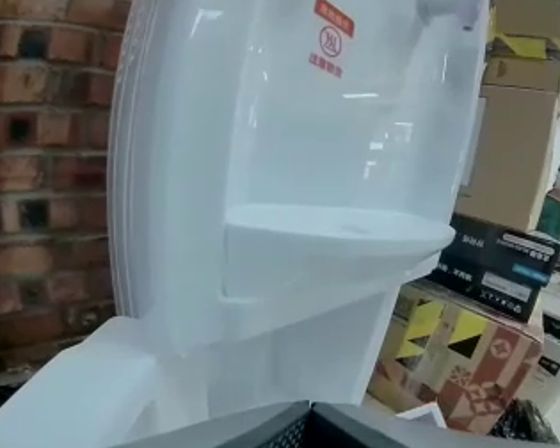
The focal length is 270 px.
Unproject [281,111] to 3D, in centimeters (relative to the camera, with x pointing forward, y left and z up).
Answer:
(14.9, 0.0, 6.4)

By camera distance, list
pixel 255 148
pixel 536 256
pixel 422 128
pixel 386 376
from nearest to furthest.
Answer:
pixel 255 148
pixel 422 128
pixel 536 256
pixel 386 376

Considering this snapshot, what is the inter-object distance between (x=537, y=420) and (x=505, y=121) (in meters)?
0.633

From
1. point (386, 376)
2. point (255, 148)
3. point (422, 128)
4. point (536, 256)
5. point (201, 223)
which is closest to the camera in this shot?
point (201, 223)

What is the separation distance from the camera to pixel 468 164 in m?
0.383

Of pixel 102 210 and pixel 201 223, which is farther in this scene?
pixel 102 210

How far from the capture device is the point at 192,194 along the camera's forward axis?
9.9 centimetres

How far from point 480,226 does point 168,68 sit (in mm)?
509

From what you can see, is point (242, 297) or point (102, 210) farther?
point (102, 210)

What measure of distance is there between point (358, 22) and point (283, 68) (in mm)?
75

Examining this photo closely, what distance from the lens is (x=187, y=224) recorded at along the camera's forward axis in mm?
101

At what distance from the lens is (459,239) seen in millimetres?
436

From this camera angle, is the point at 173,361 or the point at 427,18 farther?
the point at 427,18

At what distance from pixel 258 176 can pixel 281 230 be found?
0.045 metres

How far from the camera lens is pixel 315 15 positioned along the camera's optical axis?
14.2 cm

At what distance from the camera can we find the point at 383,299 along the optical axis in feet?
1.014

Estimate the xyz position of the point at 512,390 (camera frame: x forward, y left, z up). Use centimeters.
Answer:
(30.9, -40.4, -28.6)

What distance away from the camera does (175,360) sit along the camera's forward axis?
0.117 metres

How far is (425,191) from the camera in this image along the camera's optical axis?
0.256 m

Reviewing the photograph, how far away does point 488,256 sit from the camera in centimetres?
39.4

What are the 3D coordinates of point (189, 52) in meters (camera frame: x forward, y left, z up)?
(0.086, 0.032, 0.059)

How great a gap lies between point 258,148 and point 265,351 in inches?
14.95

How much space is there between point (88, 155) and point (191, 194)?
34.3cm
